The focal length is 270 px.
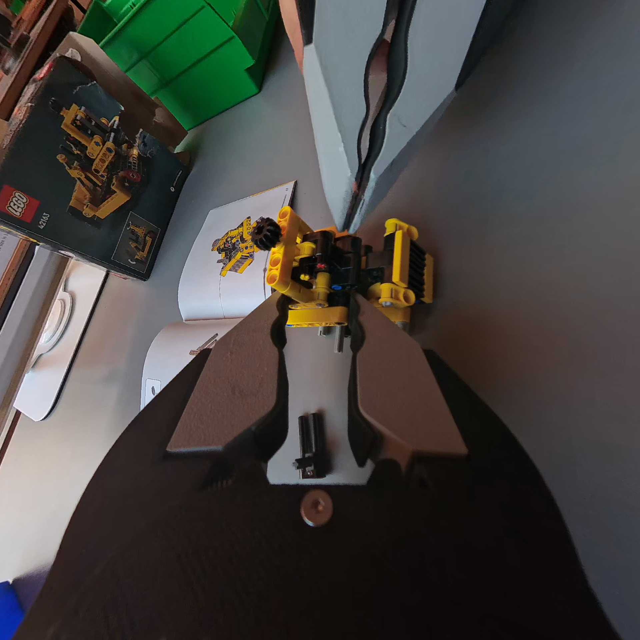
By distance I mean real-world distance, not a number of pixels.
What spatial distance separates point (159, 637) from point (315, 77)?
0.146 metres

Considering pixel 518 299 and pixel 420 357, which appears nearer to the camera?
pixel 420 357

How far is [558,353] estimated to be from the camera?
0.371ft

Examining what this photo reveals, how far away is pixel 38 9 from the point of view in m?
2.880

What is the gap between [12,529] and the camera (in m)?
0.271

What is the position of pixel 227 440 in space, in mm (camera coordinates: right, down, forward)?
(-22, 29, 65)

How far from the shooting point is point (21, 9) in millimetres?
3564

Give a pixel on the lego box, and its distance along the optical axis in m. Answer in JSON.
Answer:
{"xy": [87, 166], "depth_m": 0.234}

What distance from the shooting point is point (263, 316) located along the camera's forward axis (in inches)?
4.35

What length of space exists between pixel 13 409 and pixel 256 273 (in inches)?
16.44

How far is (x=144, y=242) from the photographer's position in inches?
11.10

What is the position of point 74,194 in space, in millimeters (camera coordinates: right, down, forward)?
(-209, -107, 229)

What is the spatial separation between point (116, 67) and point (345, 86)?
0.282 m

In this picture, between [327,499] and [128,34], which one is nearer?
[327,499]

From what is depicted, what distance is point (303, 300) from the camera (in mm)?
130

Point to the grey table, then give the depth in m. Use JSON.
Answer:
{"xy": [519, 312], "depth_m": 0.124}

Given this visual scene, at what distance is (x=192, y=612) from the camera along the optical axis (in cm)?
3.9

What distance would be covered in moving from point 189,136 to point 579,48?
0.378 metres

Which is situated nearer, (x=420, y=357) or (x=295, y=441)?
(x=420, y=357)
